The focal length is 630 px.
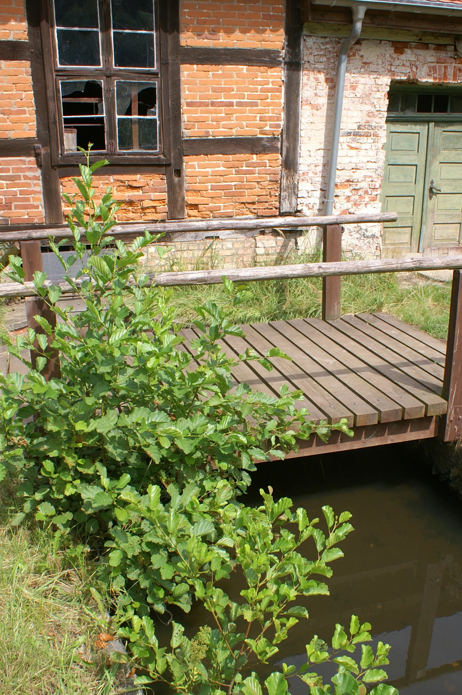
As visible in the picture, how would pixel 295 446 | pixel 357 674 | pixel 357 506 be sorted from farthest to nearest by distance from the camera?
pixel 357 506
pixel 295 446
pixel 357 674

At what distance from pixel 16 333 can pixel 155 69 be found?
10.6 feet

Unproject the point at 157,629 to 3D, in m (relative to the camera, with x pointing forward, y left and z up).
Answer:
(3.01, 0.36, -1.36)

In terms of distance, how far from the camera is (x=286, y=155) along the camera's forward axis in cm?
709

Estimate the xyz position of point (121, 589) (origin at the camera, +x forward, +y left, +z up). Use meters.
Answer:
(2.44, 0.43, -0.94)

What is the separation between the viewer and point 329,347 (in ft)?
14.9

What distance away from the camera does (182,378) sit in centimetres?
270

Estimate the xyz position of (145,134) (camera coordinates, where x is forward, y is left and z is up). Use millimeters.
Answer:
(6744, 896, 2220)

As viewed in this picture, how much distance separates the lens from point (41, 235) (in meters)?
3.58

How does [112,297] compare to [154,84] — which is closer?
[112,297]

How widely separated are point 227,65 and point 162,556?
5741 millimetres

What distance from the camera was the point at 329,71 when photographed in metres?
6.99

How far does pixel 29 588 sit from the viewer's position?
2.37m

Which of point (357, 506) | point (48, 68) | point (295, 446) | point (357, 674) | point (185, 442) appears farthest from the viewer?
point (48, 68)

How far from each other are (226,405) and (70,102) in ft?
15.8

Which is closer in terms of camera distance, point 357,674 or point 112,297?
point 357,674

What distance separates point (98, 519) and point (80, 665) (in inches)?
30.2

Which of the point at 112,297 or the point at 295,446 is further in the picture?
the point at 295,446

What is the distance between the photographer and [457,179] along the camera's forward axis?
26.6 ft

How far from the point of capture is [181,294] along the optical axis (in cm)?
574

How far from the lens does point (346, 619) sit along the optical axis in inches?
123

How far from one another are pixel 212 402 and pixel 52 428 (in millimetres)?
656

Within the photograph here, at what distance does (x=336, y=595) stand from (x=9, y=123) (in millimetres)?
5264
